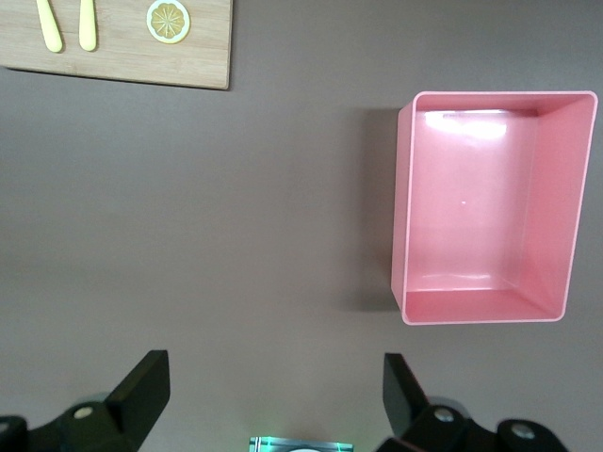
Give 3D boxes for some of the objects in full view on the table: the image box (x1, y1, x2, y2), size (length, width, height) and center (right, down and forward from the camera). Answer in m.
- pink plastic bin: [392, 91, 597, 325], [0.325, 0.248, 0.098], [0.264, -0.026, 0.545] m

